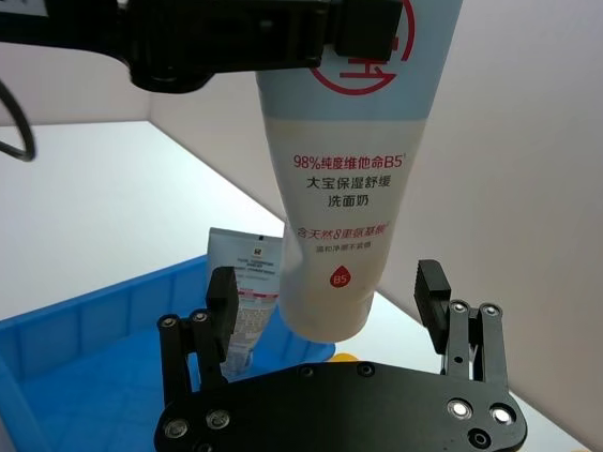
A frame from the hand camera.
<question>So how far away from us is pixel column 93, row 295 in this picture? Give it in m. Roughly is fine.</question>
<answer>0.38 m</answer>
<question>How far back from the lens is pixel column 527, row 310? Give it in m. Roughly is fine.</question>
<answer>0.47 m</answer>
<question>Is pixel column 424, row 329 set back farther from the camera than pixel column 497, row 177? (Y/N)</question>
<answer>Y</answer>
<question>Which one's further back, pixel column 386, row 106 or pixel column 111, row 178?</question>
<answer>pixel column 111, row 178</answer>
<question>how far away is pixel column 306, row 198 from the camera in this shot
Give it in m. Roughly is fine.</question>
<answer>0.17 m</answer>
